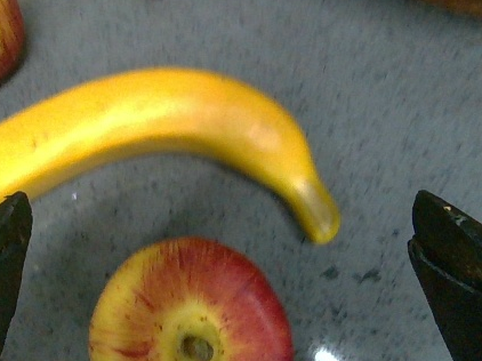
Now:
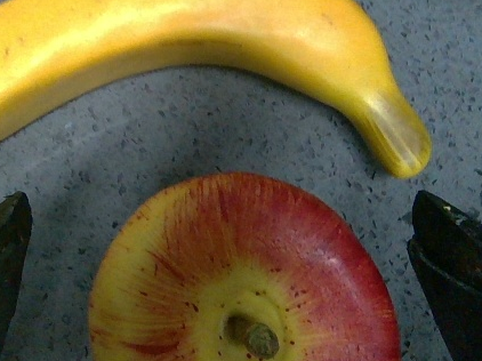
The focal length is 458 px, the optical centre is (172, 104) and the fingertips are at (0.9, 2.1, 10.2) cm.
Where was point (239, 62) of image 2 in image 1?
[204, 152]
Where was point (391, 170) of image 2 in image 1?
[313, 238]
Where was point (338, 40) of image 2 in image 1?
[274, 139]
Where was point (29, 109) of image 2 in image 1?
[46, 183]
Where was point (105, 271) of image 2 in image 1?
[102, 301]
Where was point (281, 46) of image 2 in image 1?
[232, 142]
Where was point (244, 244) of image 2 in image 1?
[193, 285]
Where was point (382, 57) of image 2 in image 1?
[305, 153]
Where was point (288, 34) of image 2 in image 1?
[238, 134]
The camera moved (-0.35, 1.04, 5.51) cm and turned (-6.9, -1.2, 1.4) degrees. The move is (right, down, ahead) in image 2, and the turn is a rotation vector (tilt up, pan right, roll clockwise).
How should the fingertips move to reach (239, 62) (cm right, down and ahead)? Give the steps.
Same point in image 1: (204, 152)
Lens distortion: small
Corrected for the turn = (204, 152) rotated by (6.9, 1.2, -1.4) degrees = (214, 96)
Parallax in y = 96 - 62 = 34 px
Pixels from centre = 96 - 104 = -8 px
Depth = (focal length · move down - pixels from centre · move ahead) / parallax = (458 · 1.04 - (-8) · 5.51) / 34 = (476.32 - (-44.08)) / 34 = 520.4 / 34 = 15.3 cm
Right of the camera = (x - centre x) · depth / focal length = (239 - 172) · 15.3 / 458 = 2.2 cm
Down from the camera = (y - centre y) · depth / focal length = (62 - 104) · 15.3 / 458 = -1.4 cm
Offset = (right, down, depth) - fingertips = (2.2, -1.4, 15.3) - (0.9, 2.1, 10.2) = (1.3, -3.5, 5.1) cm
Between the fingers? no
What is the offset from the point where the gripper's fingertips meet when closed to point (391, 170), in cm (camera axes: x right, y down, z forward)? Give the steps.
Same point in image 1: (313, 238)
Lens distortion: small
Corrected for the turn = (313, 238) rotated by (6.9, 1.2, -1.4) degrees = (322, 177)
Parallax in x = 322 - 391 = -69 px
Pixels from centre = 322 - 172 = 150 px
Depth = (focal length · move right - pixels from centre · move ahead) / parallax = (458 · (-0.35) - 150 · 5.51) / (-69) = (-160.3 - 826.5) / (-69) = -986.8 / (-69) = 14.3 cm
Right of the camera = (x - centre x) · depth / focal length = (391 - 172) · 14.3 / 458 = 6.8 cm
Down from the camera = (y - centre y) · depth / focal length = (170 - 104) · 14.3 / 458 = 2.1 cm
Offset = (right, down, depth) - fingertips = (6.8, 2.1, 14.3) - (0.9, 2.1, 10.2) = (5.9, 0.0, 4.1) cm
Between the fingers? no
